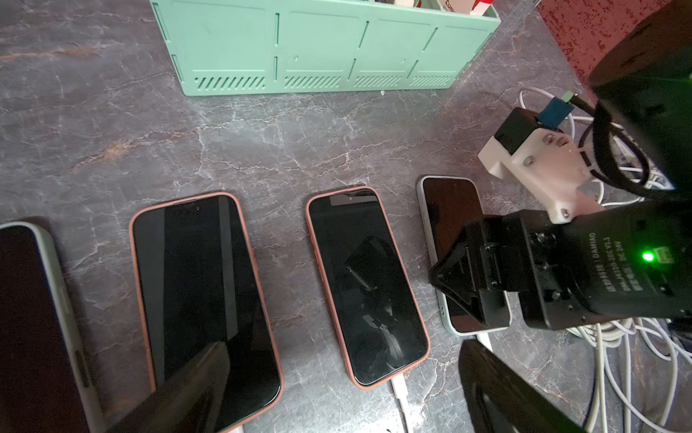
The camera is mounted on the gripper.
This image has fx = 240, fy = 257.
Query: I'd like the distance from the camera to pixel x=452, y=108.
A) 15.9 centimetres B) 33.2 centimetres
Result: B
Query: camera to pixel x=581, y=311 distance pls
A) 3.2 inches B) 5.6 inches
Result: B
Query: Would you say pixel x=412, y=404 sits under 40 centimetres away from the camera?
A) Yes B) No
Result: A
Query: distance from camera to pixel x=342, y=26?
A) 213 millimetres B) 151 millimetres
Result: A
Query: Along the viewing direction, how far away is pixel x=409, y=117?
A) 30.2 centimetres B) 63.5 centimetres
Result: A
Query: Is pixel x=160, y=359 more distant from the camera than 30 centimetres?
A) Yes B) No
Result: B
